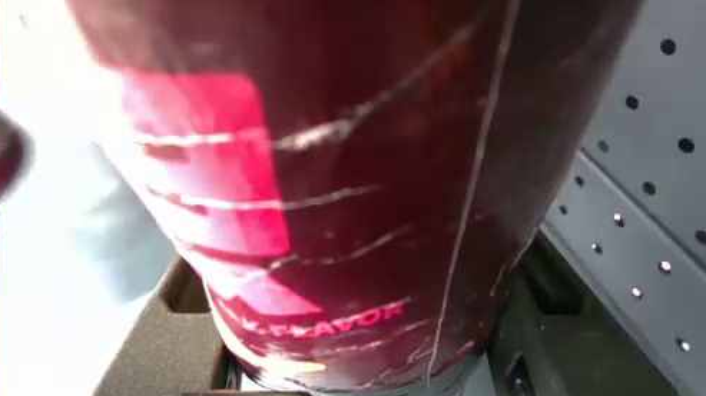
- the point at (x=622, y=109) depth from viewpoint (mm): 181
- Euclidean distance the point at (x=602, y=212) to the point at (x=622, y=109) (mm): 49
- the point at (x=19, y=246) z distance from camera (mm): 261
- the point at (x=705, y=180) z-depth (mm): 161
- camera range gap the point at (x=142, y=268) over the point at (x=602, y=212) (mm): 45
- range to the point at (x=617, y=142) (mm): 187
